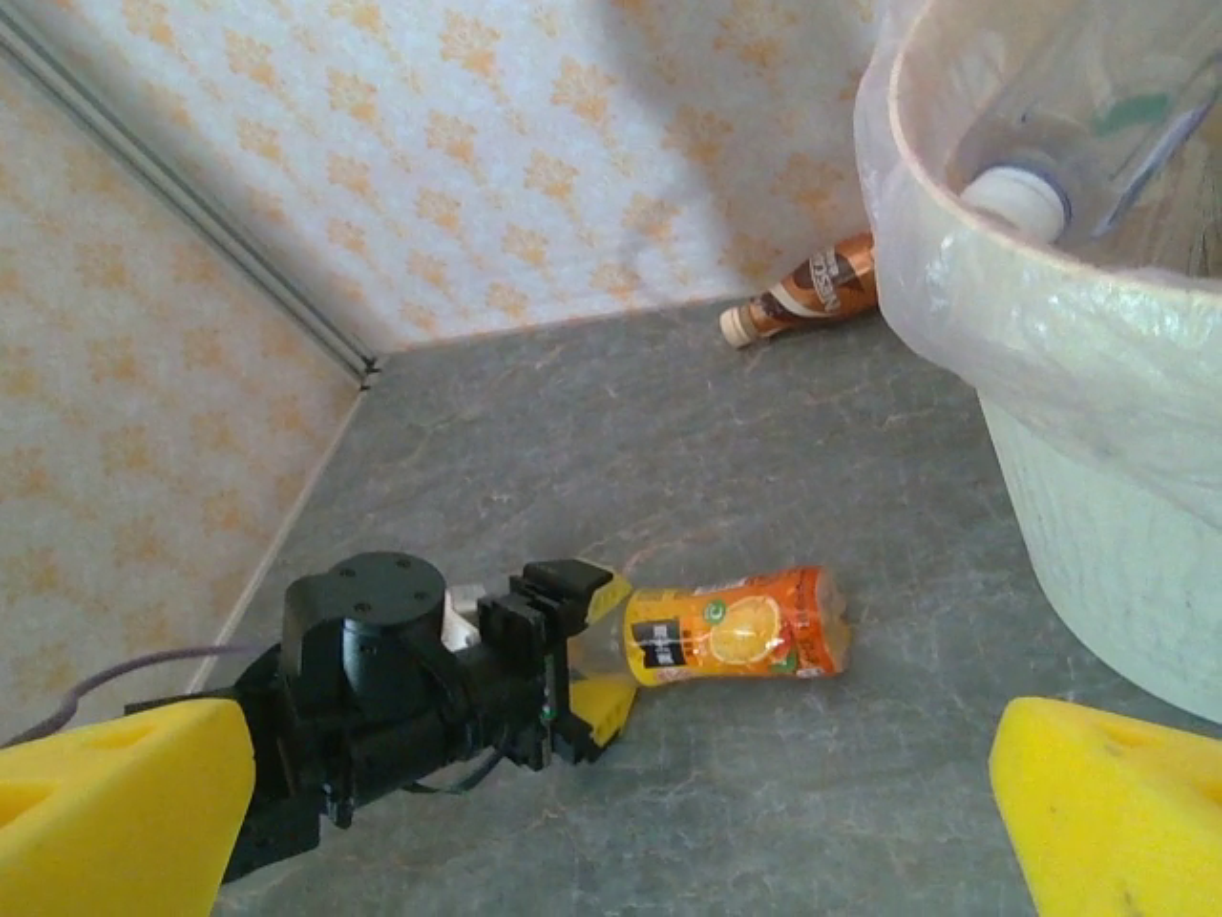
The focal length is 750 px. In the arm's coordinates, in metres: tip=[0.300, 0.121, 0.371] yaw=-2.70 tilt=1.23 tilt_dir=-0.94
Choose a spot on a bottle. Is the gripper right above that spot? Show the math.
Bottle: at (1117, 86)
Spot straight below the gripper: below the picture
Gap right in the picture ≈ 0.168 m
Gap up in the picture ≈ 0.287 m
Picture right, in the arm's axes = (cos(yaw), sin(yaw)) = (cos(-2.70), sin(-2.70)) = (-0.904, -0.427)
Picture up, in the arm's axes = (-sin(yaw), cos(yaw)) = (0.427, -0.904)
Move = gap right × picture right + gap up × picture up = 0.168 × (-0.904, -0.427) + 0.287 × (0.427, -0.904) = (-0.029, -0.331) m
Goal = tip + move = (0.300, 0.121) + (-0.029, -0.331) = (0.271, -0.210) m
Length of the move = √((-0.029)² + (-0.331)²) = 0.332 m
Lined up (within 0.02 m)? 0.332 ≥ 0.02, so no
